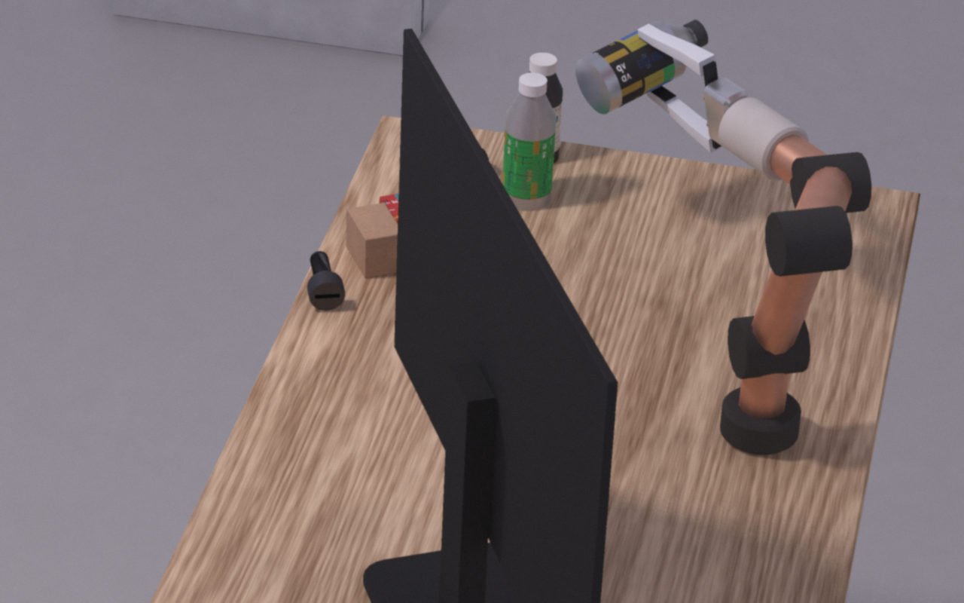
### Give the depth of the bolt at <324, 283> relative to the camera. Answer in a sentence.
It's roughly 3.24 metres from the lens.

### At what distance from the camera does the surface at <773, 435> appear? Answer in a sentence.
It's 3.07 metres away.

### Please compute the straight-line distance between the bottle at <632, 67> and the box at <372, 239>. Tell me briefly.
Estimated: 0.33 metres.

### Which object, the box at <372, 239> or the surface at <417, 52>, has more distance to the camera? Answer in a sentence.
That would be the box at <372, 239>.

